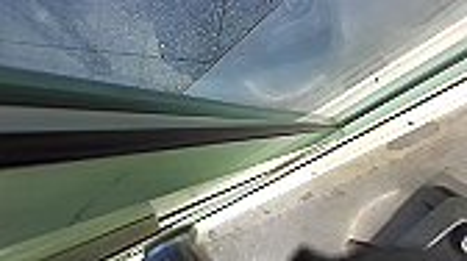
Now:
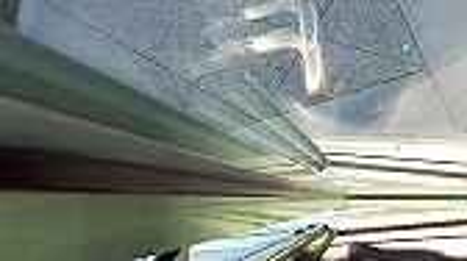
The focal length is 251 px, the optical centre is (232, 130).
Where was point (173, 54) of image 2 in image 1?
out of view
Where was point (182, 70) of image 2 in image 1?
out of view
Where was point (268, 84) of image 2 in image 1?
out of view
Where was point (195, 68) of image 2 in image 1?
out of view
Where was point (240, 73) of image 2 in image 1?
out of view
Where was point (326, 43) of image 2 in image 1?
out of view
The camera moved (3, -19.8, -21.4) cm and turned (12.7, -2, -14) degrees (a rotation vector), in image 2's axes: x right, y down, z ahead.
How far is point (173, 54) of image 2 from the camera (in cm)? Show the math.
Same point in image 1: out of view, so can't triangulate
Depth by eye ≈ 136.3 cm
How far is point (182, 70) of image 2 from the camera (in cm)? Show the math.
Same point in image 1: out of view, so can't triangulate
Depth by eye ≈ 135.9 cm
